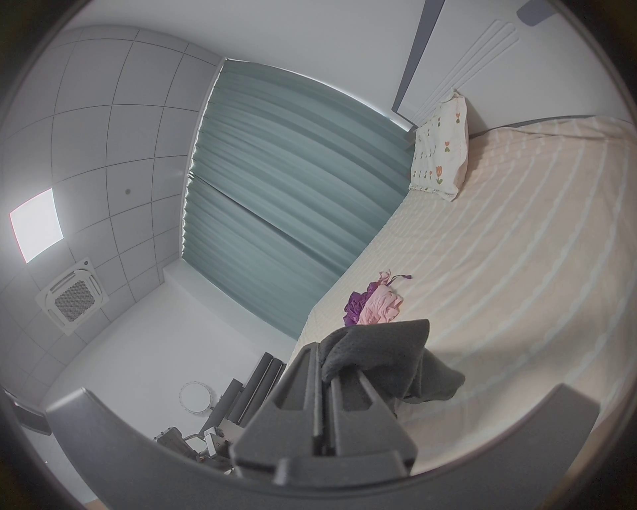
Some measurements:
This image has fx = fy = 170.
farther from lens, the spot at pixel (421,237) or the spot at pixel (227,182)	the spot at pixel (227,182)
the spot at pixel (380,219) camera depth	5.4 ft
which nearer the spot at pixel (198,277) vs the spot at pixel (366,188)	the spot at pixel (366,188)
